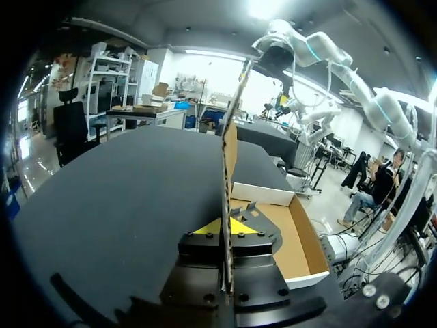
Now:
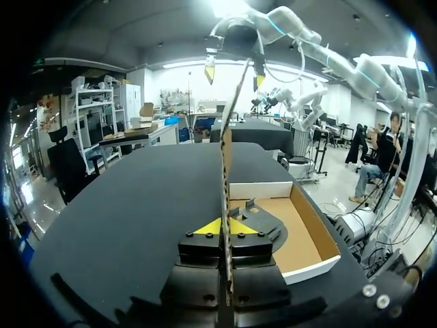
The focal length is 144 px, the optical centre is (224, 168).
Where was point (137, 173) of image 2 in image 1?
[140, 149]
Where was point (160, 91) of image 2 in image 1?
[176, 74]
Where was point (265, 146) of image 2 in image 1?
[268, 151]
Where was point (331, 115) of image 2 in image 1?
[338, 136]
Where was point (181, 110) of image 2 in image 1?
[193, 97]
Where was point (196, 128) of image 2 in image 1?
[203, 118]
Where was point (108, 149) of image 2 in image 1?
[113, 119]
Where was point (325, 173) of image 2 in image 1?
[319, 190]
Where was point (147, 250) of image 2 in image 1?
[138, 226]
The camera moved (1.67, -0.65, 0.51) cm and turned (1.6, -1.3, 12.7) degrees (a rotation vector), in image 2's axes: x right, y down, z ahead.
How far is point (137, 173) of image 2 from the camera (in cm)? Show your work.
In image 1: (140, 149)
Lens distortion: too large to triangulate
Depth ≈ 43.0 cm
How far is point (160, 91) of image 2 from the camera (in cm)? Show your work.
In image 1: (176, 74)
Lens distortion: too large to triangulate
Depth ≈ 394.0 cm
